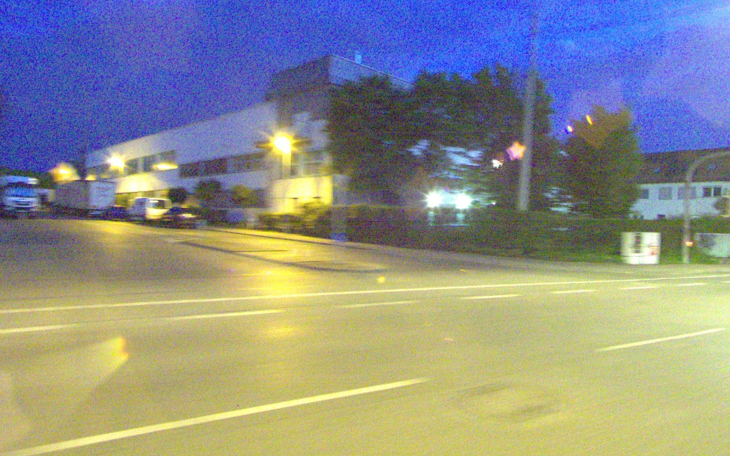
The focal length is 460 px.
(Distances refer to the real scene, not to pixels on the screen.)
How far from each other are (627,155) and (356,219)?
51.0 feet

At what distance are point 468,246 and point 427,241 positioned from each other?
2.51 metres

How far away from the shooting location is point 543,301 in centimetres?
992

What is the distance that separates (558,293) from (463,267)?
647 cm

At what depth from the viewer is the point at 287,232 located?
3212 centimetres

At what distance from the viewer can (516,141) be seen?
28737mm

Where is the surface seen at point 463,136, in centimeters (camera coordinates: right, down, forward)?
(537, -483, 2525)

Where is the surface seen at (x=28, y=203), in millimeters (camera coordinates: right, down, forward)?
(-29130, -2059, 39227)

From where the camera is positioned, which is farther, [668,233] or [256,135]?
[256,135]

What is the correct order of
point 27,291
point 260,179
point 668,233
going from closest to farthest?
1. point 27,291
2. point 668,233
3. point 260,179

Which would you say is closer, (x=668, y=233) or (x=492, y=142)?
(x=668, y=233)

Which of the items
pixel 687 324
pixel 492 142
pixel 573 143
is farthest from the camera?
pixel 492 142

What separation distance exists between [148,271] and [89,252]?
5.27 metres

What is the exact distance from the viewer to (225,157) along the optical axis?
4327 cm

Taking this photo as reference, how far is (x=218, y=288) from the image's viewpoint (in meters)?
9.78

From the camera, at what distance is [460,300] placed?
385 inches

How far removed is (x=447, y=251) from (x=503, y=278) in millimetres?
8421

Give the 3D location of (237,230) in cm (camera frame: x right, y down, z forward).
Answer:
(-935, 19, 3338)

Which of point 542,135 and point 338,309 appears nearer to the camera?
point 338,309

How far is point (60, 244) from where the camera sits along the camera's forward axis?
58.0ft

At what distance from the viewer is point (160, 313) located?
7307 millimetres

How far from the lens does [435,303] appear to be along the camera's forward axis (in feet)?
29.7

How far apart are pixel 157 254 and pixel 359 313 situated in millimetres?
11053
